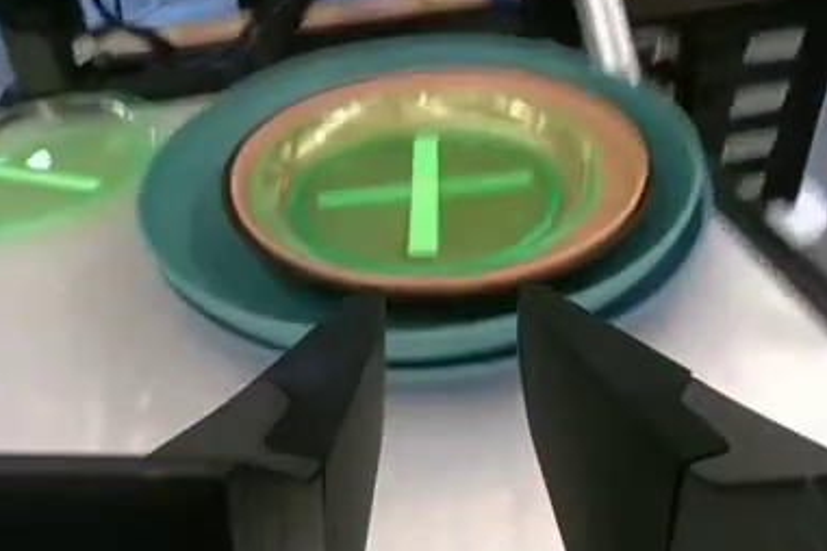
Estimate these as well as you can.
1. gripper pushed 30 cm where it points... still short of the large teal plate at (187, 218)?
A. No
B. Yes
A
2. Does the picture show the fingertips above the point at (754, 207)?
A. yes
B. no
B
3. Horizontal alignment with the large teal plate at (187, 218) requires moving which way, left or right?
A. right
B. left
B
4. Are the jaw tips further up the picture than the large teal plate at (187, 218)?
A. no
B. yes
A
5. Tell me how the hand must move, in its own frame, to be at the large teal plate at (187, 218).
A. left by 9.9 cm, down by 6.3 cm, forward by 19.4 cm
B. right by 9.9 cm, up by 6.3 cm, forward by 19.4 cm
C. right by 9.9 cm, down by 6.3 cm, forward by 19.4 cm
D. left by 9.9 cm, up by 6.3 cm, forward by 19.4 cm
A
